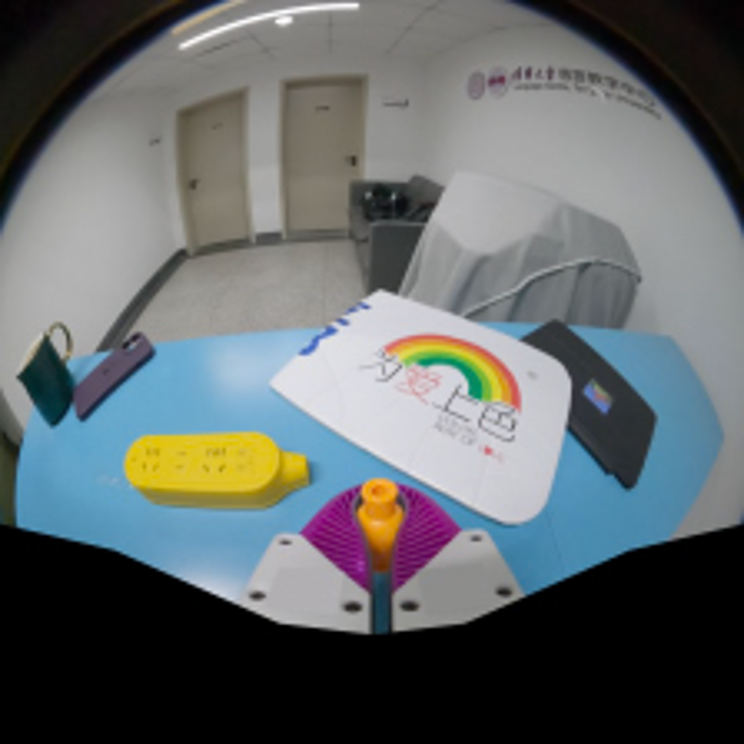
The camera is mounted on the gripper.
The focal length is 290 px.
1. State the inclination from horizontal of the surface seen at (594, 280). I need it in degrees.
79
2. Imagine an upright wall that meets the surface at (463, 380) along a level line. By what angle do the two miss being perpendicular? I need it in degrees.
4
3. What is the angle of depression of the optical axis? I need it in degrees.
45
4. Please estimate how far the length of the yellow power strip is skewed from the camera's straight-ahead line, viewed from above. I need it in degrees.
78
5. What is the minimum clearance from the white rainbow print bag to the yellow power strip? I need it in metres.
0.05
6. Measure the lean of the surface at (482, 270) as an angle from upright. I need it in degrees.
2
